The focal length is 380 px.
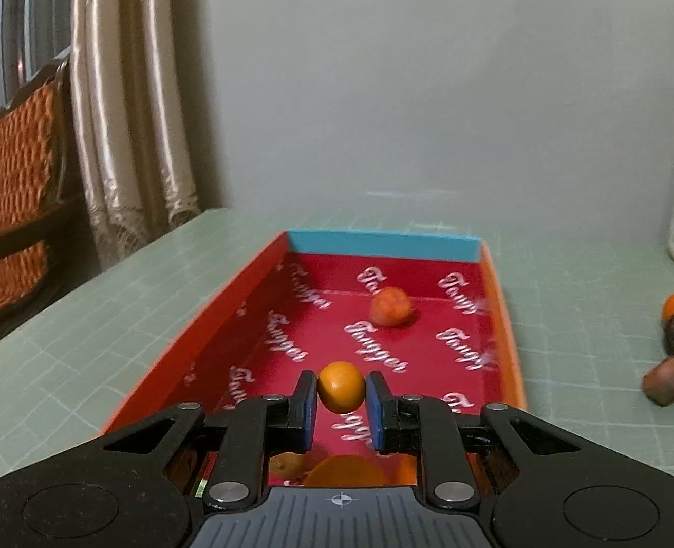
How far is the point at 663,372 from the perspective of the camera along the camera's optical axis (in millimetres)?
166

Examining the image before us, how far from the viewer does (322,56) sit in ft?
1.641

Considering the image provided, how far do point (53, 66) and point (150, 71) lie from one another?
39.7 centimetres

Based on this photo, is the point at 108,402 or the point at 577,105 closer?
the point at 108,402

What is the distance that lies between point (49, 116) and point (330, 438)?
0.826 metres

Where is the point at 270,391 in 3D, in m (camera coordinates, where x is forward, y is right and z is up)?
(0.224, -0.041, -0.072)

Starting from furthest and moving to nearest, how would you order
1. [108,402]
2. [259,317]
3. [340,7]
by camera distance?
[340,7]
[259,317]
[108,402]

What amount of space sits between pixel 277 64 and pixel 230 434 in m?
0.583

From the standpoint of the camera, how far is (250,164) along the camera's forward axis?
2.055 ft

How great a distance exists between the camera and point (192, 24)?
0.548 meters

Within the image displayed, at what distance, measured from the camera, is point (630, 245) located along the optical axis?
38.8cm

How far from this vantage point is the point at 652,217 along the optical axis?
39.5 centimetres

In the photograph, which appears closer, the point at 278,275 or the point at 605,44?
the point at 278,275

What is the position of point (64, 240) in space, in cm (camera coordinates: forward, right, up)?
(62.5, -54.3, 7.2)

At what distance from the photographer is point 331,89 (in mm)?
519

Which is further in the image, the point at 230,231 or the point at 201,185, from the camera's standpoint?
the point at 201,185

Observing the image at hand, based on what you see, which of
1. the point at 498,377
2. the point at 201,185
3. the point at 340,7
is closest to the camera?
the point at 498,377

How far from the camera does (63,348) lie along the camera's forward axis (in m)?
0.272

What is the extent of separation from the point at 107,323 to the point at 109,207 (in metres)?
0.351

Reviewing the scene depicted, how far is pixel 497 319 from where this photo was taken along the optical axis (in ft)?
0.655

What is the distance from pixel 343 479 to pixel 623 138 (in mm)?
517

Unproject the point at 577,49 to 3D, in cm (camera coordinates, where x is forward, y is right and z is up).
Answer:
(35.7, 30.6, 29.1)

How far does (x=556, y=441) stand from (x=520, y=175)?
0.469 meters
